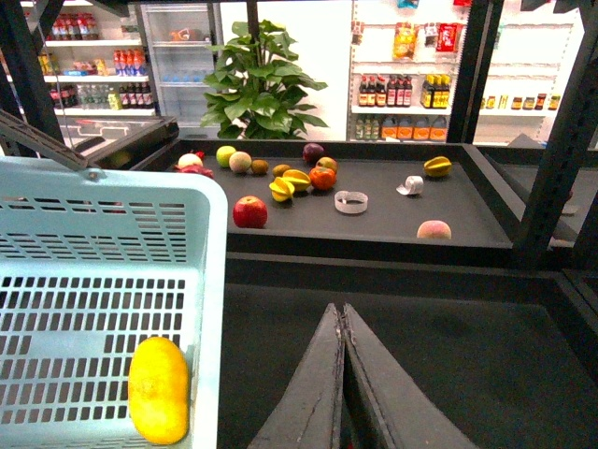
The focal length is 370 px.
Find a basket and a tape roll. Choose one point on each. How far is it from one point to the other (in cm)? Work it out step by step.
Basket: pixel (113, 224), depth ≈ 41.0 cm
Tape roll: pixel (351, 201), depth ≈ 112.4 cm
Gap in the image plane ≈ 37.3 cm
Depth gap = 112.4 - 41.0 = 71.4 cm
Total distance = sqrt(gap in the image plane^2 + depth gap^2) = sqrt(37.3^2 + 71.4^2) = 80.6 cm
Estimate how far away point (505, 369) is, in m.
0.609
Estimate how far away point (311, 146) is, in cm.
139.4
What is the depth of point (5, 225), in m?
0.406
